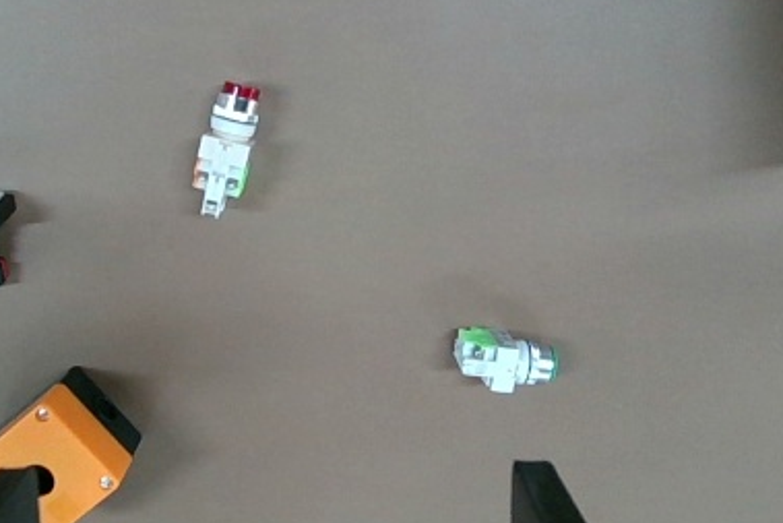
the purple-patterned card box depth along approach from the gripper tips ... Not in the image.
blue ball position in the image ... Not in frame.
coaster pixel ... Coaster not visible.
